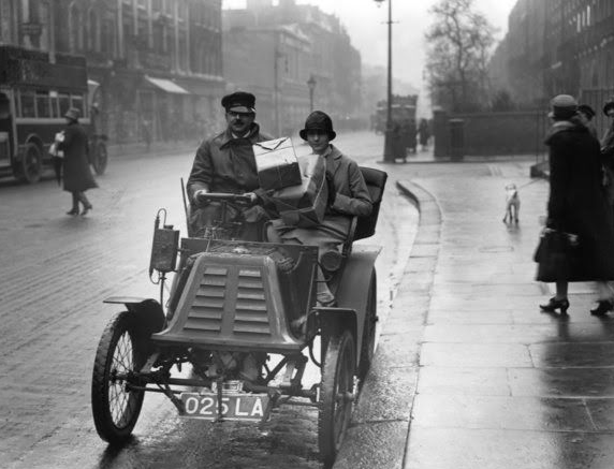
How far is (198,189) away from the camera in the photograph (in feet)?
19.6

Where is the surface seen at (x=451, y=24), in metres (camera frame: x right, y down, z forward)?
(10.62, -15.47, 71.21)

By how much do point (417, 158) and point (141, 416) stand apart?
31.7 metres

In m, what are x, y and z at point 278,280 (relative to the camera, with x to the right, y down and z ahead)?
(-0.14, 0.23, 4.91)

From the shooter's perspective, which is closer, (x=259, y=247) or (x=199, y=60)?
(x=259, y=247)

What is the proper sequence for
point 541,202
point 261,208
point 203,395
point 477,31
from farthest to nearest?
point 477,31 → point 541,202 → point 261,208 → point 203,395

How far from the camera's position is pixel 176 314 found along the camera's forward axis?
487 cm

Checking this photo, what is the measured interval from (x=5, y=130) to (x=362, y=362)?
2079 cm

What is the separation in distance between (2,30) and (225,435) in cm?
3919

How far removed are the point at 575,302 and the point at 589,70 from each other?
4788 cm

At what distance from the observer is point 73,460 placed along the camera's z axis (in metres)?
4.74

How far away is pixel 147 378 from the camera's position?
490 centimetres

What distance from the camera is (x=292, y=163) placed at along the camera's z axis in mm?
5341

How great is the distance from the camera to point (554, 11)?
2798 inches

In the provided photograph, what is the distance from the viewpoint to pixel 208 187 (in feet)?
20.3

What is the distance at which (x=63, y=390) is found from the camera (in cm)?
601

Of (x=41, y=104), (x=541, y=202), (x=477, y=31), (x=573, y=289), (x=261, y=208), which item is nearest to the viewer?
(x=261, y=208)

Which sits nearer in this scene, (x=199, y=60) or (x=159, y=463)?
(x=159, y=463)

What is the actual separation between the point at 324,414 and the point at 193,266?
1.03 m

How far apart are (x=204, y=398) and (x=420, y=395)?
1.42m

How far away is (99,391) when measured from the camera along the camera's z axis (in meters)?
4.65

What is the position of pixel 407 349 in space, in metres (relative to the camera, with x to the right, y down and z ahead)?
(0.68, 0.78, 6.60)

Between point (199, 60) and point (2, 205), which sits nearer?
point (2, 205)
